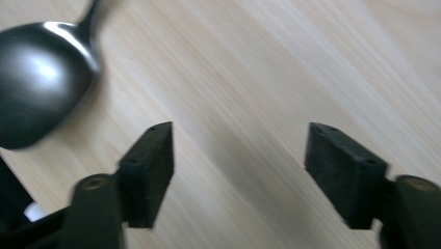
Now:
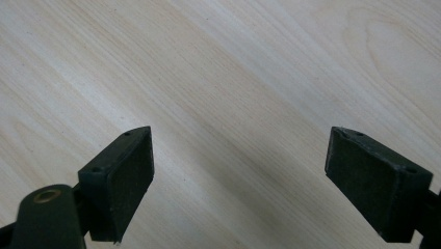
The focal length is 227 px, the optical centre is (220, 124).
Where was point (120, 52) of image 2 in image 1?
[226, 88]
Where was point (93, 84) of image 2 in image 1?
[193, 117]
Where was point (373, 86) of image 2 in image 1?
out of view
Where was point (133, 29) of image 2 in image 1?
[243, 66]
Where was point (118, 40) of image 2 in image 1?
[225, 75]
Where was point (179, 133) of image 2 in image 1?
[277, 184]
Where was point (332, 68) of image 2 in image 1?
out of view
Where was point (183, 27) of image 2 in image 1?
[298, 73]
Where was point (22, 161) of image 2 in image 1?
hidden
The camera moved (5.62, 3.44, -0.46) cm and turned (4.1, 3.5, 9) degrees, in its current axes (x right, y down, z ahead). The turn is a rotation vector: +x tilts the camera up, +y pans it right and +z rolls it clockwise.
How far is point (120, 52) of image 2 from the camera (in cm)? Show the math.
Match in image 1: (226, 88)
Lens distortion: small
Corrected for the turn = (226, 88) rotated by (-4.1, -3.5, -9) degrees = (208, 105)
Parallax in x = 208 − 120 = 88 px
Pixels from centre = 208 − 220 = -12 px
Depth = (focal length × move right − pixels from centre × move ahead) ÷ parallax = (227 × 5.62 − (-12) × (-0.46)) ÷ 88 = (1275.74 − 5.52) ÷ 88 = 1270.22 ÷ 88 = 14.4 cm
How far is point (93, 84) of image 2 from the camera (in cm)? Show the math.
Match in image 1: (193, 117)
Lens distortion: small
Corrected for the turn = (193, 117) rotated by (-4.1, -3.5, -9) degrees = (179, 139)
Parallax in x = 179 − 93 = 86 px
Pixels from centre = 179 − 220 = -41 px
Depth = (focal length × move right − pixels from centre × move ahead) ÷ parallax = (227 × 5.62 − (-41) × (-0.46)) ÷ 86 = (1275.74 − 18.86) ÷ 86 = 1256.88 ÷ 86 = 14.6 cm
